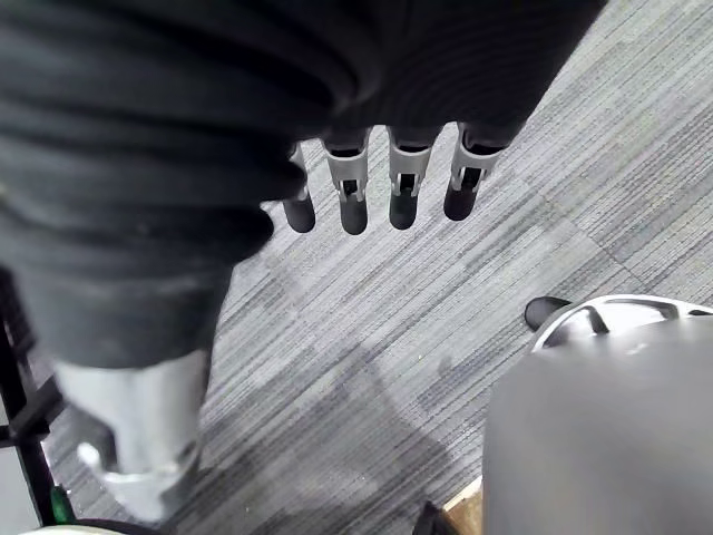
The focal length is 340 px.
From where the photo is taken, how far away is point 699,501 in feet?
0.42

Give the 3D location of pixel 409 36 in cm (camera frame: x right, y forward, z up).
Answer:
(1.2, 6.3, 4.6)

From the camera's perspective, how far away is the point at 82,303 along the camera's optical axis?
0.224 feet

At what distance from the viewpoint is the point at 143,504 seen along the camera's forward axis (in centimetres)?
12.3

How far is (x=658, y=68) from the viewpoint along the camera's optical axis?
1.764 feet

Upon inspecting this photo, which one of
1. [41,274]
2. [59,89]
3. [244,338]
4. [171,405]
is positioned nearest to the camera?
[59,89]

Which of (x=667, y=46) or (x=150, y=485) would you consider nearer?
(x=150, y=485)

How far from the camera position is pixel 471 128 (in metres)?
0.12

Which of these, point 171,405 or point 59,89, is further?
point 171,405

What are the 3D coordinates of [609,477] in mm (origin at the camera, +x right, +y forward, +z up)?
(123, 156, -93)

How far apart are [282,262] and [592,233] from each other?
1.825 ft

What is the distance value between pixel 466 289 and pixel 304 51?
0.58m

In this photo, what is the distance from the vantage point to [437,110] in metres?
0.09

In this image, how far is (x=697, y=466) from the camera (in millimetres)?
140

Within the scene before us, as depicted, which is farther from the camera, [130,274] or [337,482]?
[337,482]

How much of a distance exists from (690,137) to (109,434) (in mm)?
776

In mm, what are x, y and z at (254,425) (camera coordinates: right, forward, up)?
(-185, 669, -289)

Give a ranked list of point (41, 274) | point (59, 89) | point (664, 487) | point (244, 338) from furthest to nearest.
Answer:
1. point (244, 338)
2. point (664, 487)
3. point (41, 274)
4. point (59, 89)

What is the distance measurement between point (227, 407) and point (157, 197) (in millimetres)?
731

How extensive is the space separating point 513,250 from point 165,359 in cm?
59.1

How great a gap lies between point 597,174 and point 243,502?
0.86 metres

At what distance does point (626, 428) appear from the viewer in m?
0.17

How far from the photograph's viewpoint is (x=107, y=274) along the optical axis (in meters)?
0.07
